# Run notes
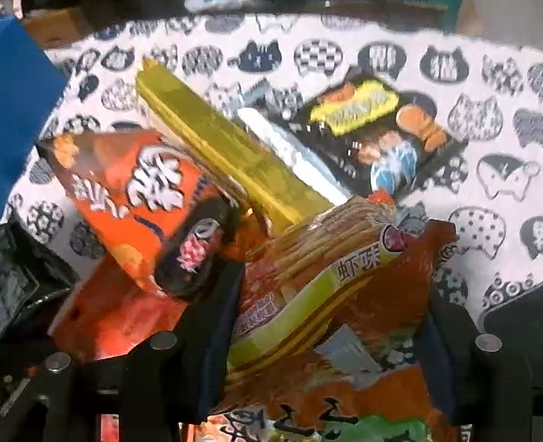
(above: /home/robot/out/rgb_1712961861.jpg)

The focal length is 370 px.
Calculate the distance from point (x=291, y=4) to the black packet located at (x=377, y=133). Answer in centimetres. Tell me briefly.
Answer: Just about 29.1 centimeters.
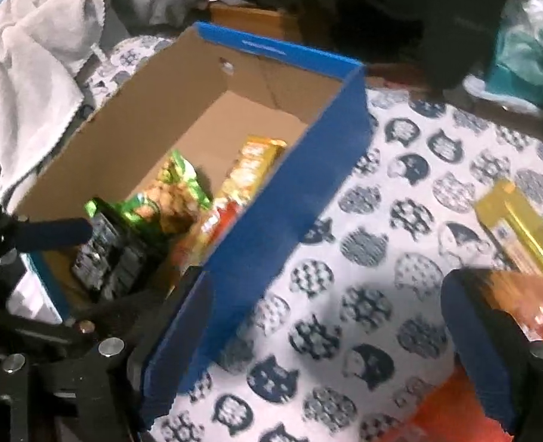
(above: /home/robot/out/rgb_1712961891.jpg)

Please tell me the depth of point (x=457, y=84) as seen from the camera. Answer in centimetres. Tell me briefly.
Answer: 43.6 centimeters from the camera.
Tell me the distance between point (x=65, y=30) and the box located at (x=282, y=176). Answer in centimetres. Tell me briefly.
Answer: That's roughly 52.3 centimeters.
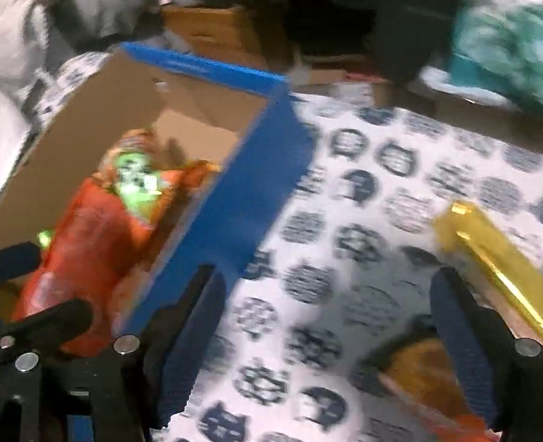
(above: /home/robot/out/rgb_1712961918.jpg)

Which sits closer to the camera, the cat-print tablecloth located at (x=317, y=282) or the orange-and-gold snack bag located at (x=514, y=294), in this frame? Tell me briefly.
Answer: the orange-and-gold snack bag
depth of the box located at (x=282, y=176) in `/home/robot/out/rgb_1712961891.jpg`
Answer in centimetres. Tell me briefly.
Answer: Roughly 25.5 centimeters from the viewpoint.
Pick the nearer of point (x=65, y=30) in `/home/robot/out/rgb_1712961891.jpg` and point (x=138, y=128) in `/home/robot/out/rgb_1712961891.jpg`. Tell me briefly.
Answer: Should be point (x=138, y=128) in `/home/robot/out/rgb_1712961891.jpg`.
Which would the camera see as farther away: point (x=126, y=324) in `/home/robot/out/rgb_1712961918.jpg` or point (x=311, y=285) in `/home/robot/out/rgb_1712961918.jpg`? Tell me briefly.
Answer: Looks like point (x=311, y=285) in `/home/robot/out/rgb_1712961918.jpg`.
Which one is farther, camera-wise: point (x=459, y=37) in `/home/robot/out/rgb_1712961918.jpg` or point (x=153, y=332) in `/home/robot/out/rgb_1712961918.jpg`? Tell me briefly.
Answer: It's point (x=459, y=37) in `/home/robot/out/rgb_1712961918.jpg`.
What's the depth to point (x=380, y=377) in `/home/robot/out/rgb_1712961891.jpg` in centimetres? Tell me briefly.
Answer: About 26.5 centimeters from the camera.
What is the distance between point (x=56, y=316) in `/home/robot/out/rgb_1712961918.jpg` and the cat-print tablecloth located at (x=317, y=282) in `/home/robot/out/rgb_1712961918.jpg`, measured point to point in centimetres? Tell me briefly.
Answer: Close to 19.4 centimeters.
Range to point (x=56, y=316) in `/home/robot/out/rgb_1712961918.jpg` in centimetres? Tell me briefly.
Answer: It's about 13.9 centimeters away.
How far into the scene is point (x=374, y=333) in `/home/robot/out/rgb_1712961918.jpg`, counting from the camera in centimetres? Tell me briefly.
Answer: 26.6 centimeters or so.
